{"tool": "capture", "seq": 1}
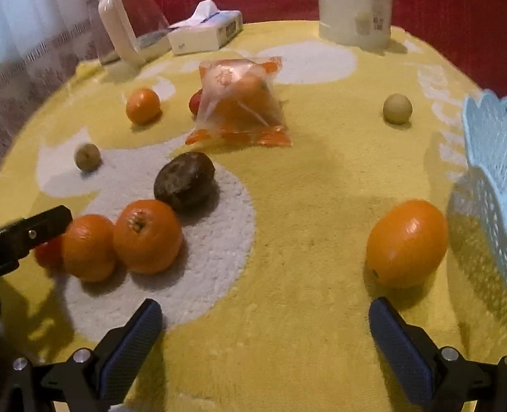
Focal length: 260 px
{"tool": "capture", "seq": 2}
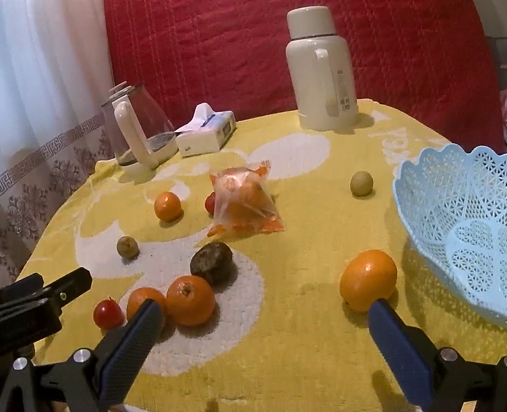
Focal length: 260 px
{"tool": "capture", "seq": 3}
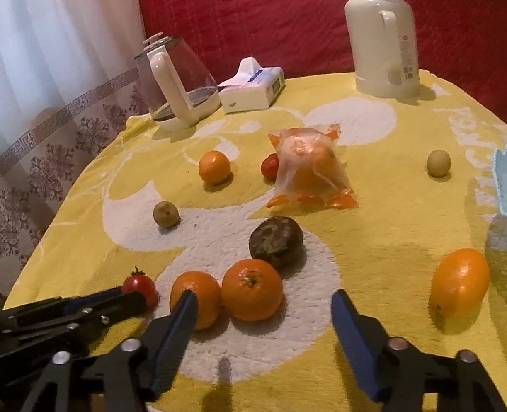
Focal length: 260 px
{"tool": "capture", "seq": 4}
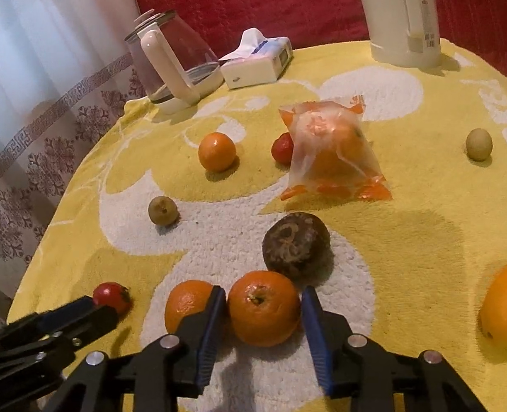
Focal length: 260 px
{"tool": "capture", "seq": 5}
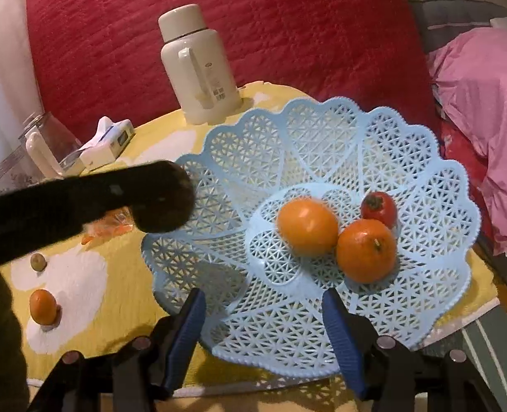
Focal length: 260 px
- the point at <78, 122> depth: 93 cm.
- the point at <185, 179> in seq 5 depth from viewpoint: 13 cm.
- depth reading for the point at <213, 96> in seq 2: 96 cm.
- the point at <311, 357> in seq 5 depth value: 10 cm.
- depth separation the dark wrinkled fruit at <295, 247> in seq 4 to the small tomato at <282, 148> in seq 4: 8 cm.
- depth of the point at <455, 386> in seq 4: 4 cm.
